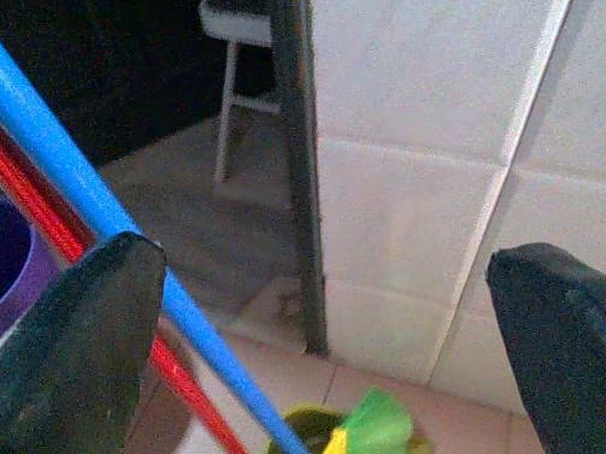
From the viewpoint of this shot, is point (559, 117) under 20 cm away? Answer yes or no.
no
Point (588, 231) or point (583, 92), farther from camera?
Farther: point (588, 231)
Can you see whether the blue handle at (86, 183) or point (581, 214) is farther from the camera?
I'd go with point (581, 214).
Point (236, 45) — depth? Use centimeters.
The camera is 99.7 cm from point (236, 45).
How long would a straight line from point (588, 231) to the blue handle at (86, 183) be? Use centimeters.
42.3 cm
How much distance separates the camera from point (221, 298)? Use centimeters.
Maybe 93.4 cm.
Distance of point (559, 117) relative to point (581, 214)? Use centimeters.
About 10.8 cm apart.
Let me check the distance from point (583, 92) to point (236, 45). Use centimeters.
Somewhere around 77.4 cm.
